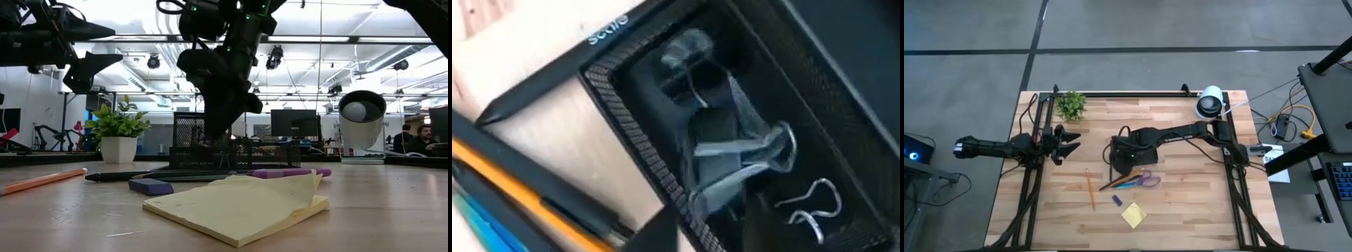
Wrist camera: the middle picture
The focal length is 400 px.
Tell me the sideways offset of the paper clip near 810,205 relative to the end effector.
a. right by 4 centimeters b. left by 4 centimeters
a.
Give the depth of the paper clip near 810,205 relative to the camera.
a. 26 centimeters b. 10 centimeters c. 16 centimeters
c.
